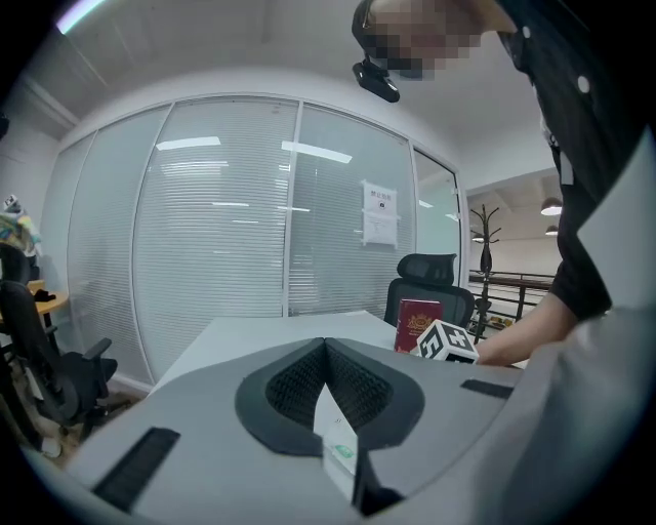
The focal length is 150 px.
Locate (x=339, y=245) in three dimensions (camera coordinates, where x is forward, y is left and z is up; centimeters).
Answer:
(103.1, -10.5, 11.8)

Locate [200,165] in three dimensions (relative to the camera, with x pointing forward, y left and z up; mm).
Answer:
(738, 796, 629)

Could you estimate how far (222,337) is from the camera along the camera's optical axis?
596 millimetres

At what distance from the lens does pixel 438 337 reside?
7.40 inches

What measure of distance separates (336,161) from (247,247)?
0.857 metres

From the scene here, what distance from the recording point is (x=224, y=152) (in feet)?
2.560

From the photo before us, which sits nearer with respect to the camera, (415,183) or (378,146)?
(378,146)

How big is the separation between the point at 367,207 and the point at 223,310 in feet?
3.900

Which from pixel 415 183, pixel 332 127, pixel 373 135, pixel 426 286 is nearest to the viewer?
pixel 426 286

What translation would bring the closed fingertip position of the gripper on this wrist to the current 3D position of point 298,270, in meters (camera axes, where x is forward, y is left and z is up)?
(0.847, 0.167, 0.009)

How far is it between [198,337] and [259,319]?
0.369 meters

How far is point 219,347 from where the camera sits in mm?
521

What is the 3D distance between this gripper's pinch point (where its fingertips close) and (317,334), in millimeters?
691

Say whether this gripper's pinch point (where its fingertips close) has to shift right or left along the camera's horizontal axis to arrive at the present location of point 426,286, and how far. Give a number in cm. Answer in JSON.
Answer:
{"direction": "right", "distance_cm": 51.2}

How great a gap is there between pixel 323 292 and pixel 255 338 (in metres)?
0.507

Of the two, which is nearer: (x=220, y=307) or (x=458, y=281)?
(x=220, y=307)

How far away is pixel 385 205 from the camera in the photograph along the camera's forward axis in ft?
3.694

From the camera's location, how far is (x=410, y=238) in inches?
48.34

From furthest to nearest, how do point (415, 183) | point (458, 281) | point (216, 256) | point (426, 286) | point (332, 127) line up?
point (458, 281) > point (415, 183) > point (332, 127) > point (216, 256) > point (426, 286)

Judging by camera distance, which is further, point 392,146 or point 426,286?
point 392,146

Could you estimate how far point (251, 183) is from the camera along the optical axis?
2.785 feet

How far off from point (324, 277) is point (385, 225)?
0.627 m

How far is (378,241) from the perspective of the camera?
1.117 meters

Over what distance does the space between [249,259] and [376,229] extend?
0.901 metres

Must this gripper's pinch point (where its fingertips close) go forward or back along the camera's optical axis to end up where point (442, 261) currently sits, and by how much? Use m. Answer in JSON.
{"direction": "forward", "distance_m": 0.500}

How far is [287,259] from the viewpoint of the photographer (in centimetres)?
92.2

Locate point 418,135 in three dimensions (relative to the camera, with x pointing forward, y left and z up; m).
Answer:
(1.257, -1.038, 1.401)
